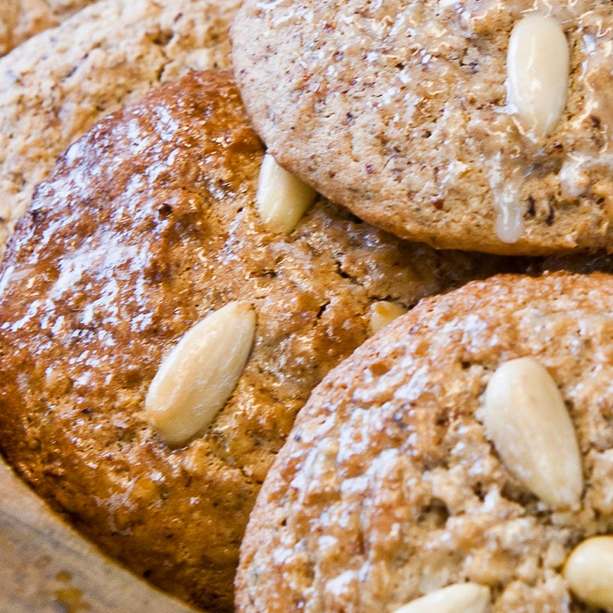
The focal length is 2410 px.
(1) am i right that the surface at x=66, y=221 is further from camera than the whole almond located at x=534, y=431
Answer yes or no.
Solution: yes
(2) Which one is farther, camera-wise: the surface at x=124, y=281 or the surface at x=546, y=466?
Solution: the surface at x=124, y=281
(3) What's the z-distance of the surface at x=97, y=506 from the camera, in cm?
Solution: about 35.3 centimeters
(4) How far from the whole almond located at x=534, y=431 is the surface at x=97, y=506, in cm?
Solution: about 7.6 centimeters
